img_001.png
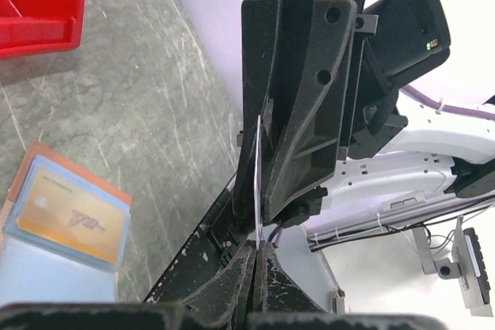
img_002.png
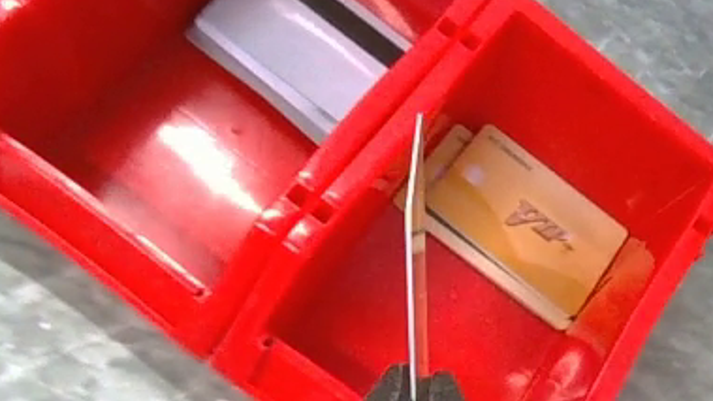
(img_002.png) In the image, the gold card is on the right.
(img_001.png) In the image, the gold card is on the left.
